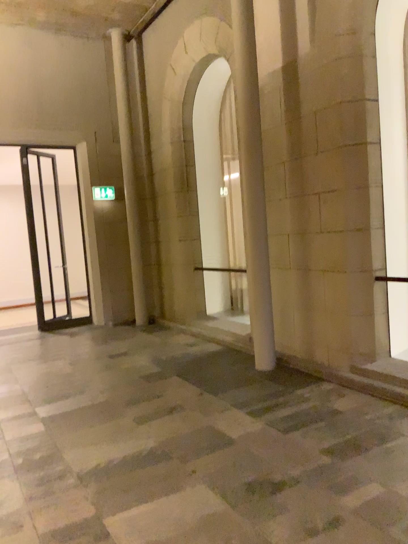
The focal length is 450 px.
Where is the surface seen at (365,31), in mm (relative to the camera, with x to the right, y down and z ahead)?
(1444, -2082, 4027)

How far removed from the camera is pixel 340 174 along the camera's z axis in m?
4.23

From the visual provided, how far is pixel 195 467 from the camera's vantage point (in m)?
2.84

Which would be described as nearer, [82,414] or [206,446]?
[206,446]

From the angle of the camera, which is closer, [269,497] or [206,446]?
[269,497]

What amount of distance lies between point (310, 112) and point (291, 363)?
8.66 feet

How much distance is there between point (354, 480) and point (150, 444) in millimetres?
1389

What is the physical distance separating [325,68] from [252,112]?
0.78m

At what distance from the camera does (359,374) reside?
4152 mm

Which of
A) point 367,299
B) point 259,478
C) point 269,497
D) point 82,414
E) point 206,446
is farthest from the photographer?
point 367,299

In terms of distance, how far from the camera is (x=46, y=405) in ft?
13.5

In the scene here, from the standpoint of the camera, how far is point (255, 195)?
15.0 feet

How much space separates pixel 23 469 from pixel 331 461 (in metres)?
1.98

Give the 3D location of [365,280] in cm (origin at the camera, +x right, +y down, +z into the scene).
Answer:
(152, 14, 425)

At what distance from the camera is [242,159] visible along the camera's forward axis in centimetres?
451

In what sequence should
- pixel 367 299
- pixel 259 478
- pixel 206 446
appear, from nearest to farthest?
1. pixel 259 478
2. pixel 206 446
3. pixel 367 299

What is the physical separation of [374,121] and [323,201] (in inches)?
33.8

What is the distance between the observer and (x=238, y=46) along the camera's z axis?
4.44 meters

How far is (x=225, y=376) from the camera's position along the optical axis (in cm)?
460

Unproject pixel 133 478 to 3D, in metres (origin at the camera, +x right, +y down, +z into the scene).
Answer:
(-0.42, 1.29, 2.76)

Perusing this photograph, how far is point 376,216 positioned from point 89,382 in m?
3.28

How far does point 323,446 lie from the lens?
3.00 m

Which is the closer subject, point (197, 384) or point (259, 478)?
point (259, 478)
